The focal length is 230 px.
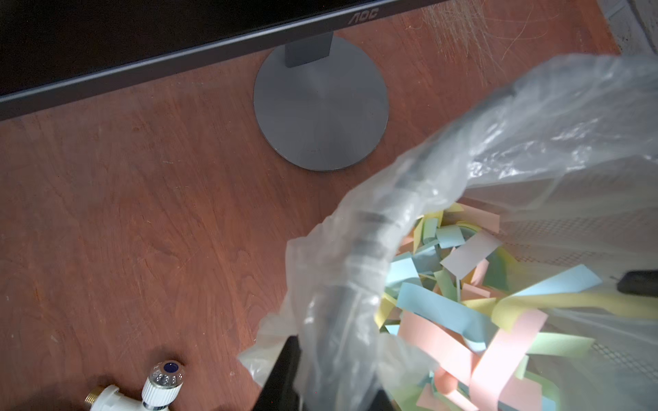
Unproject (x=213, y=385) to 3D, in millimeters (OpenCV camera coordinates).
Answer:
(-136, 202, 281)

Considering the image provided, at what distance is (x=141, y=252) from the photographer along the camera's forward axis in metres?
0.29

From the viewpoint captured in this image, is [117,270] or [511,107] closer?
[511,107]

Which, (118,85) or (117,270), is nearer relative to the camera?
(118,85)

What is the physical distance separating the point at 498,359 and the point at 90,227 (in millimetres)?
425

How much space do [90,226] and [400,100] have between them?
444 mm

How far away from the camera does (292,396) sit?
0.06 meters

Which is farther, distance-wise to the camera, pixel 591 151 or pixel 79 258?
pixel 79 258

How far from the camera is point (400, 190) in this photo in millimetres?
67

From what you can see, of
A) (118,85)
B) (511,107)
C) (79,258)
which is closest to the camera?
(511,107)

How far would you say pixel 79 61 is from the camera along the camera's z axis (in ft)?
0.39

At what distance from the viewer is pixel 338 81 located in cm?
33.2

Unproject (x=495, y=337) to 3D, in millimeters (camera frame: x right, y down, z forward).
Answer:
(105, 74, 142)

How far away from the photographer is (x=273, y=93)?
0.32 m

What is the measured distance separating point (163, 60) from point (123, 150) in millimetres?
236

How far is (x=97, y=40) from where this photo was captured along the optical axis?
0.12 m

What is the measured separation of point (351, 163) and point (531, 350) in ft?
0.81

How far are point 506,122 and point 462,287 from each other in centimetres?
14.8

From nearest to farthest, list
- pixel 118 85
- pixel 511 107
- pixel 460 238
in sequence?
pixel 511 107
pixel 118 85
pixel 460 238

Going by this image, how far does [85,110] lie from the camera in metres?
0.30

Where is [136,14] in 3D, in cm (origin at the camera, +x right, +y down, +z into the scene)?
(-9.1, -8.8, 11.2)

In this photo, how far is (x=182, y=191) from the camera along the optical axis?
30.0 centimetres

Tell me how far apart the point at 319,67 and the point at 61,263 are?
0.40m
